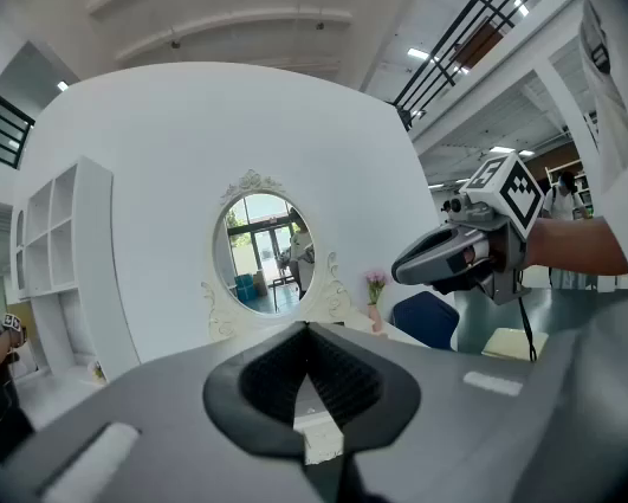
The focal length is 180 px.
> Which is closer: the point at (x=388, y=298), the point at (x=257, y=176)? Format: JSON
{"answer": "point at (x=257, y=176)"}
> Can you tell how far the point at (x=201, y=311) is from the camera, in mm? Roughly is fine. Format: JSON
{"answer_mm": 706}
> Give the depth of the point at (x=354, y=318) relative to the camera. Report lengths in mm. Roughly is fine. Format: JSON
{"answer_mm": 786}
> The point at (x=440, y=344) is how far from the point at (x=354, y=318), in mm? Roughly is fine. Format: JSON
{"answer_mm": 560}
